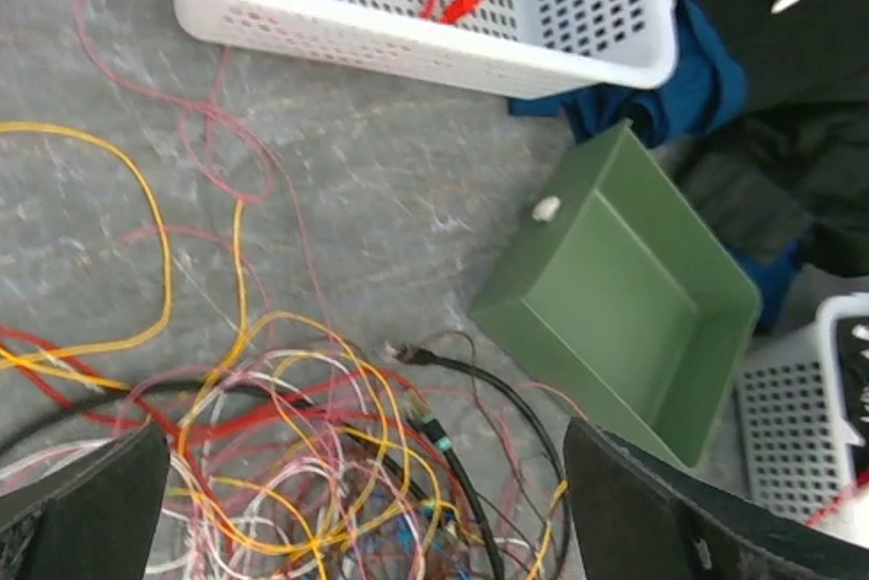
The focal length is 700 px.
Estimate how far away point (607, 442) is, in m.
0.129
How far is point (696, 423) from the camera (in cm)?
52.9
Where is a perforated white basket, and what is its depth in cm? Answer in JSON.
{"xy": [577, 13], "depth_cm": 51.0}
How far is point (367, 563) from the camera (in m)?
0.419
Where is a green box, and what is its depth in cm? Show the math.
Location: (616, 298)
Opposite edges: (525, 214), (739, 363)
Size in the image = √((739 - 525)² + (363 - 214)²) = 261 px
Actual size ≈ 20.9 cm
Distance from the camera = focal length · actual size / size in the image = 700 · 20.9 / 261 = 56.1 cm
